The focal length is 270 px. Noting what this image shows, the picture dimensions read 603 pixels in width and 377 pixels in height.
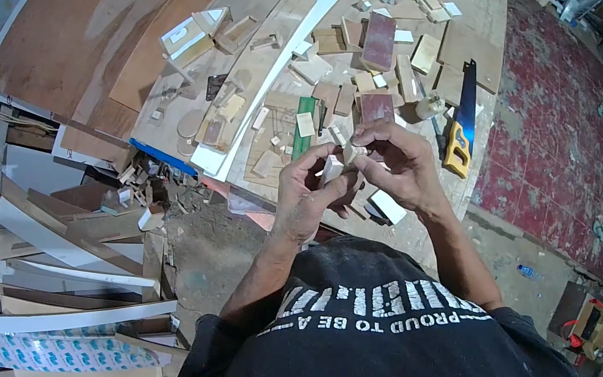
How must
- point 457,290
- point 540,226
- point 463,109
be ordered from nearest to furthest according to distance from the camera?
point 457,290 < point 463,109 < point 540,226

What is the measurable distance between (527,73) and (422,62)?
1.413 m

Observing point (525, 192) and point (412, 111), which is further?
point (525, 192)

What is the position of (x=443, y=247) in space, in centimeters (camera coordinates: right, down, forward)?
(19.1, 7.8, 31.4)

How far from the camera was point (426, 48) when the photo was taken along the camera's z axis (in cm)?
72.7

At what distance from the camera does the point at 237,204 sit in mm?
815

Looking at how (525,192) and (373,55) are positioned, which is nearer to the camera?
(373,55)

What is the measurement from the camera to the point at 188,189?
4.975ft

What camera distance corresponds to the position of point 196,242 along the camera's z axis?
1497mm

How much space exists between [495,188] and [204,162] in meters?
1.522

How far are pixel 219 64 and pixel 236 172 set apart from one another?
0.390 m

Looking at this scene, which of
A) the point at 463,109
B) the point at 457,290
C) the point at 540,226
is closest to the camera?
the point at 457,290

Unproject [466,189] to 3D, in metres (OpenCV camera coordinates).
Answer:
(0.509, -0.004, 0.706)

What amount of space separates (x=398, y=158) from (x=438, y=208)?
8.1 cm

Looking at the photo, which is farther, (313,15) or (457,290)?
(313,15)

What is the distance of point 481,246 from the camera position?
134.6 cm

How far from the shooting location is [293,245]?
328mm

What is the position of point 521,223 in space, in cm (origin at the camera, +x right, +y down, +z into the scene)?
(140.8, 19.7, 125.3)

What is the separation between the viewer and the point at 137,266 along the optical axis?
1465mm

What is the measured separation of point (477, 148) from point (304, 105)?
1.861 ft

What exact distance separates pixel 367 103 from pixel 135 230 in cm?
153.4

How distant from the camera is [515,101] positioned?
49.68 inches

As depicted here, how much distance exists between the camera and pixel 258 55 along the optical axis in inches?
28.48
